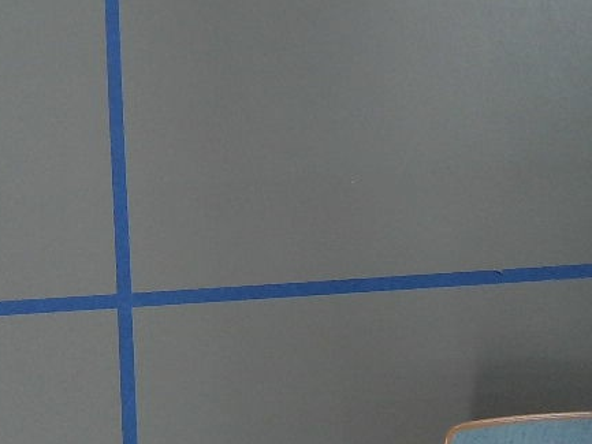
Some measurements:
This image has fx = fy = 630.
> Depth to pixel (527, 156), please. A rough figure will do. Write numbers in words.
four hundred eighty-three millimetres
> how far away is pixel (394, 422) from the camera in this shot
A rough figure will do. Write numbers in words.
four hundred forty-one millimetres
> Quick one: depth of pixel (34, 372)? A rough figure will do. Write numbers in words.
four hundred twenty-seven millimetres
> What's the distance to pixel (301, 245) from the camera position? A rough figure will do. Write numbers in words.
four hundred fifty-eight millimetres
> Tell me how far into the scene pixel (317, 165) sits, measured from the camera. A rough figure will do. Write numbers in words.
four hundred sixty-nine millimetres
> Between pixel (34, 372) and pixel (527, 156), how far is it? A rough figure will do. Write numbers in words.
three hundred eighty-seven millimetres
> please estimate depth for pixel (367, 323)
A rough figure will do. Write numbers in words.
four hundred fifty-two millimetres
> Estimate the camera's range to pixel (77, 344). A rough figure will do. Write numbers in words.
four hundred thirty-three millimetres
